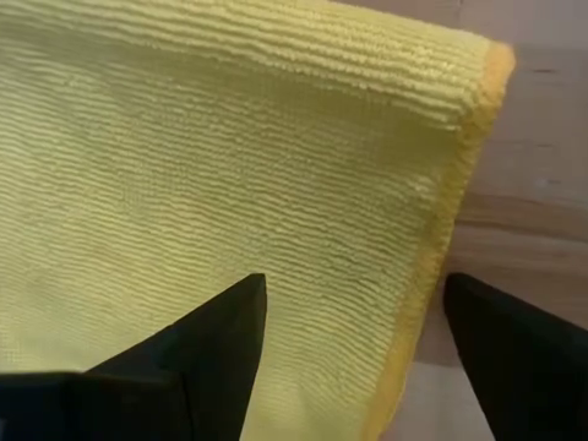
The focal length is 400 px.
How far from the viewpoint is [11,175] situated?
0.13 metres

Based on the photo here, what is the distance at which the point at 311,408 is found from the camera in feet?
0.41

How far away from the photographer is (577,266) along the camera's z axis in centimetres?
9.0

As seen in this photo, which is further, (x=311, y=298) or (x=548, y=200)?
(x=311, y=298)

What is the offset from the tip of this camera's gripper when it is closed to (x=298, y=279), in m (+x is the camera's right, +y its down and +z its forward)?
(-0.017, -0.002, 0.004)

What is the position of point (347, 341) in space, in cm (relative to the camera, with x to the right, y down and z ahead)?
(1.5, 3.4, 11.2)

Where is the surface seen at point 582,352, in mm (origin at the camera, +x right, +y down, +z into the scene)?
(46, 21, 59)

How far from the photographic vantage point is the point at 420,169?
0.09 metres

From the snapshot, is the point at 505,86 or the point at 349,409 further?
the point at 349,409

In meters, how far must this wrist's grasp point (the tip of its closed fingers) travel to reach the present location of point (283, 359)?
0.04

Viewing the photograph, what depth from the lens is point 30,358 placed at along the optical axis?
6.19 inches

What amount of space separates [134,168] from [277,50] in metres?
0.06

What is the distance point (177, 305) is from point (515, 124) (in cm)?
10.7

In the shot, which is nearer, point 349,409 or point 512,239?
point 512,239

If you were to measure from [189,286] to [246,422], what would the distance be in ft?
0.17

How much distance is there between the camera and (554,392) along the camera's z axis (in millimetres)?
61

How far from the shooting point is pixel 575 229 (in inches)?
3.45

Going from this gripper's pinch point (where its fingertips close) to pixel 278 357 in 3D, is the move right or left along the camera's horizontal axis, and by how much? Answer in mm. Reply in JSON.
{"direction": "left", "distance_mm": 23}

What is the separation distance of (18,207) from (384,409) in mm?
132

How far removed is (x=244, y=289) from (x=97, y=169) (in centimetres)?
6.2

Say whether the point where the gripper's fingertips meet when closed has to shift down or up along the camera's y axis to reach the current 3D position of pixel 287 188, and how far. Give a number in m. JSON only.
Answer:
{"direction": "up", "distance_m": 0.027}

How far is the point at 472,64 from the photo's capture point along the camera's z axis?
0.258 ft

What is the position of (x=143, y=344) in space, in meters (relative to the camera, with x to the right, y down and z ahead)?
(-0.025, 0.021, 0.068)

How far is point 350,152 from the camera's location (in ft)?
0.31

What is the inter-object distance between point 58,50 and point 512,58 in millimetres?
115
